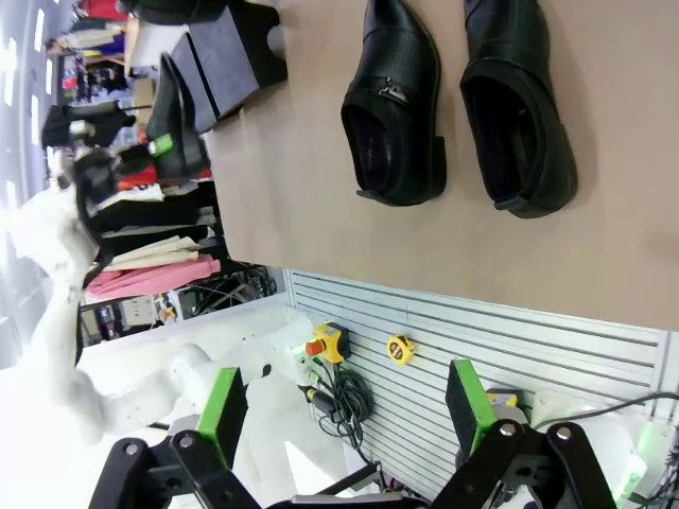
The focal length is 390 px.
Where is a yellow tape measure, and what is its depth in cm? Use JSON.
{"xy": [399, 347], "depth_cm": 76.1}
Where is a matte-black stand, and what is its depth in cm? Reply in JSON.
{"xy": [225, 58], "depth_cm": 66.6}
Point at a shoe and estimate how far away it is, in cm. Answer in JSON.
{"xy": [393, 95], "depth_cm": 37.7}
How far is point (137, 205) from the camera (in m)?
1.691
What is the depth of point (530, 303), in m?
0.378
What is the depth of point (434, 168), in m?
0.419
